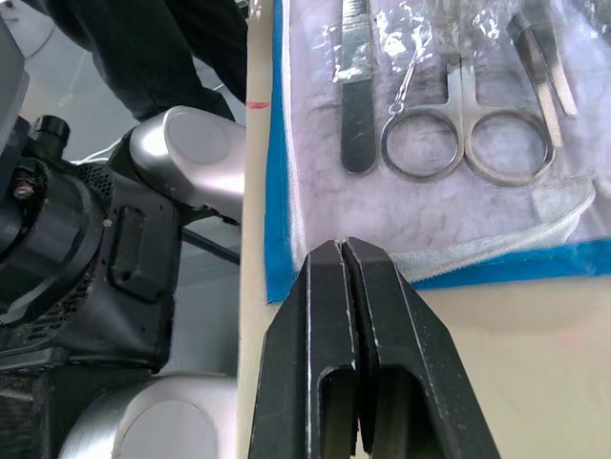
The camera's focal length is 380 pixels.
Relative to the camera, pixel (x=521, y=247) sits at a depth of 89mm.
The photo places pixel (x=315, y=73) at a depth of 130mm.
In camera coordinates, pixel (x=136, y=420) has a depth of 205mm.
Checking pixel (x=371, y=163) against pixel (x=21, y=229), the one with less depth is pixel (x=371, y=163).
